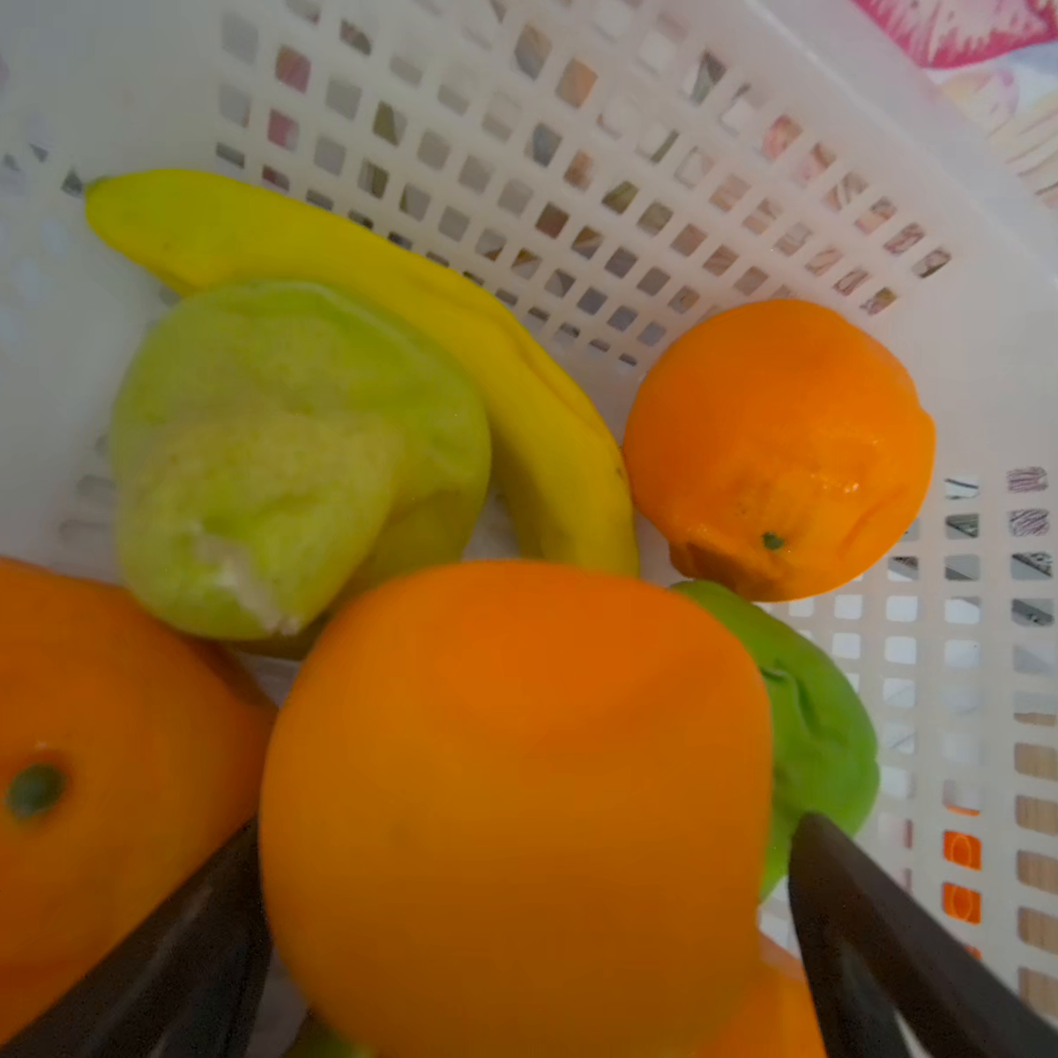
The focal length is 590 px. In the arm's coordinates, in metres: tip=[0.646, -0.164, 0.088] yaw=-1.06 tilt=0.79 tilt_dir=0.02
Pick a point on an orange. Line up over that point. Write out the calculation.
Orange: pixel (778, 438)
Spot straight below the gripper: (485, 824)
Error right in the image ≈ 0.059 m
Error up in the image ≈ 0.073 m
Image right, in the arm's axes = (cos(yaw), sin(yaw)) = (cos(-1.06), sin(-1.06)) = (0.489, -0.872)
Image up, in the arm's axes = (-sin(yaw), cos(yaw)) = (0.872, 0.489)
Move = error right * image right + error up * image up = 0.059 * (0.489, -0.872) + 0.073 * (0.872, 0.489) = (0.093, -0.016) m
Target = tip + move = (0.646, -0.164) + (0.093, -0.016) = (0.739, -0.180) m
Length of the move = sqrt(0.093^2 + (-0.016)^2) = 0.094 m
Lined up to begin with (within 0.02 m)? 0.094 >= 0.02, so no
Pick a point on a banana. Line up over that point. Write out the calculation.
Banana: pixel (203, 229)
Spot straight below the gripper: (485, 824)
Error right in the image ≈ -0.059 m
Error up in the image ≈ 0.110 m
Image right, in the arm's axes = (cos(yaw), sin(yaw)) = (cos(-1.06), sin(-1.06)) = (0.489, -0.872)
Image up, in the arm's axes = (-sin(yaw), cos(yaw)) = (0.872, 0.489)
Move = error right * image right + error up * image up = -0.059 * (0.489, -0.872) + 0.110 * (0.872, 0.489) = (0.067, 0.105) m
Target = tip + move = (0.646, -0.164) + (0.067, 0.105) = (0.713, -0.059) m
Length of the move = sqrt(0.067^2 + 0.105^2) = 0.125 m
Lined up to begin with (within 0.02 m)? 0.125 >= 0.02, so no
